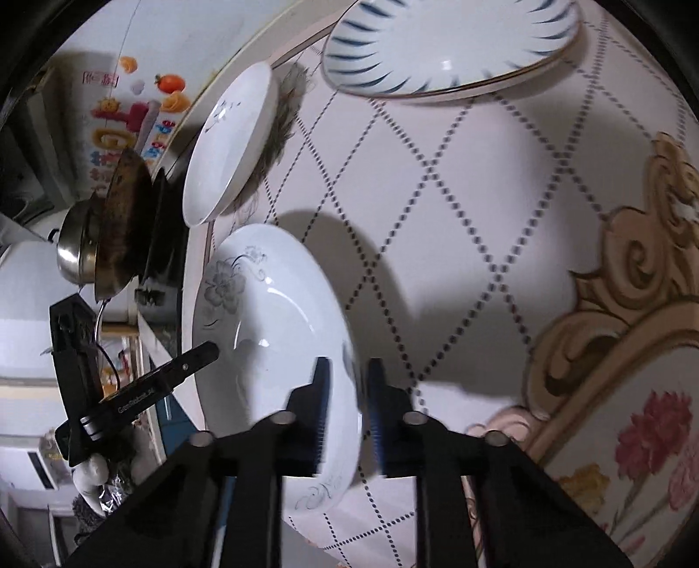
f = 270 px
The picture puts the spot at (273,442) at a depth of 6.5cm.
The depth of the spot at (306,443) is 7.1cm.
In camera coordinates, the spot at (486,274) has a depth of 9.6cm.
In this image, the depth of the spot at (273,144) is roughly 20.4cm.
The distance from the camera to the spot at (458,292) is 10.3cm.
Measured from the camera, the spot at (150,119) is 35.5cm away.
